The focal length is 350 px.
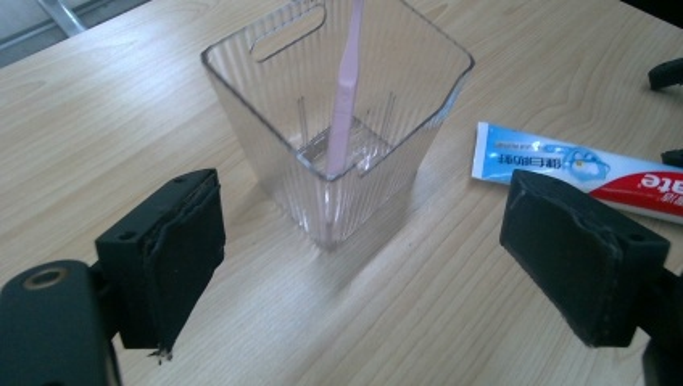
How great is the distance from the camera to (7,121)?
0.281 m

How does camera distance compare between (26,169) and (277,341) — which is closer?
(277,341)

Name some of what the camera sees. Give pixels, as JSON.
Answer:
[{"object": "pink toothbrush", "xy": [345, 97]}, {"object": "clear ribbed plastic container", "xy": [290, 179]}]

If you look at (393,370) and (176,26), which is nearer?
(393,370)

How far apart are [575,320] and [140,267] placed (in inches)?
3.40

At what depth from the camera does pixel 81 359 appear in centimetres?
4.6

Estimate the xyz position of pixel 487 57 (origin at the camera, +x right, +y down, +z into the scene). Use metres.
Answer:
(0.140, -0.132, 0.336)

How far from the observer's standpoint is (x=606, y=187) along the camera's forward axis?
0.796 ft

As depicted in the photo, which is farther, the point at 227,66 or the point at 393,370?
the point at 393,370

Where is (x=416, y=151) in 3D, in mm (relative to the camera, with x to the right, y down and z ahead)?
(46, -26, 216)

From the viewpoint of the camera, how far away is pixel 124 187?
257mm

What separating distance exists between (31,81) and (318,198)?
309 mm

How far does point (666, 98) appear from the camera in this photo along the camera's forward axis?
12.53 inches

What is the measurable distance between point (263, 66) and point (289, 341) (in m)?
0.162

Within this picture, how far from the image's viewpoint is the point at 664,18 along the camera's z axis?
405mm

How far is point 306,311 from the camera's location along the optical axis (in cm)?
22.0

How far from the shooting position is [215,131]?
11.16 inches

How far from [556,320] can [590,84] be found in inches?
9.04
